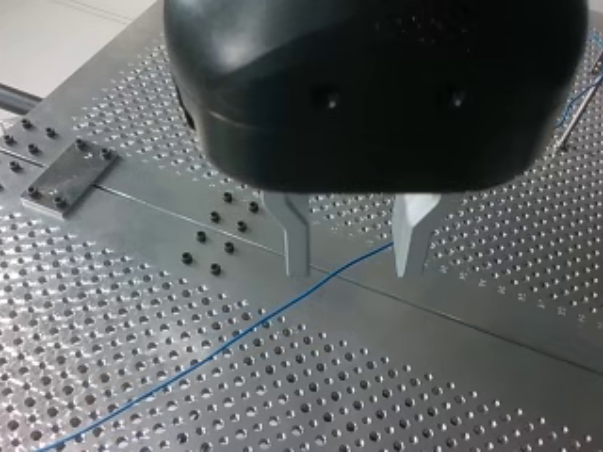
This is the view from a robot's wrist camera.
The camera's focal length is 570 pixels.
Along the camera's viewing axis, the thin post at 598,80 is 24.6 in out.
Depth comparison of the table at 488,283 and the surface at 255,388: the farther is the table at 488,283.
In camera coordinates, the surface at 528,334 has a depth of 21.2 in.
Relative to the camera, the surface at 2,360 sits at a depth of 18.4 in.
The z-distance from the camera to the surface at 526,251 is 23.9 in.
